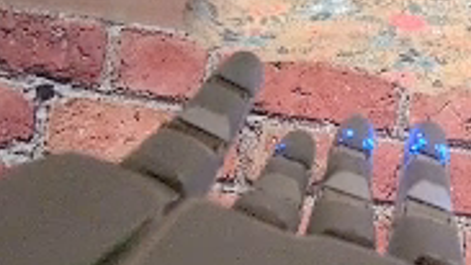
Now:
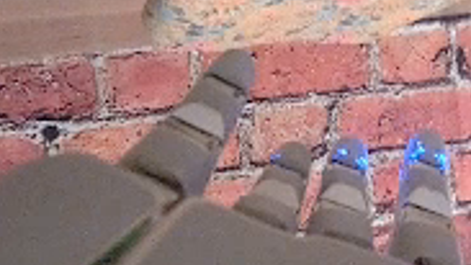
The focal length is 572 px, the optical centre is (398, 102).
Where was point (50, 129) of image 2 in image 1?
[45, 88]
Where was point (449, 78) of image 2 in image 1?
out of view
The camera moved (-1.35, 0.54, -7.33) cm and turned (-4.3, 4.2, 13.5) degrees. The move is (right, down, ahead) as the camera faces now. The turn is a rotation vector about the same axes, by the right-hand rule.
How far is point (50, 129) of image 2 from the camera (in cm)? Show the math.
In image 1: (45, 88)
Lens distortion: small
Without the rotation = (45, 88) rotated by (4.3, -4.2, -13.5) degrees = (-13, 136)
Shift in x = -13 - 50 = -63 px
Pixels from centre = -13 - 398 = -411 px
Depth = (focal length * move right - pixels from centre * move ahead) / shift = (572 * (-1.35) - (-411) * (-7.33)) / (-63) = (-772.2 - 3012.63) / (-63) = -3784.83 / (-63) = 60.1 cm
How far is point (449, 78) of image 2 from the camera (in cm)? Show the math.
In image 1: out of view, so can't triangulate
Estimated depth ≈ 68.7 cm
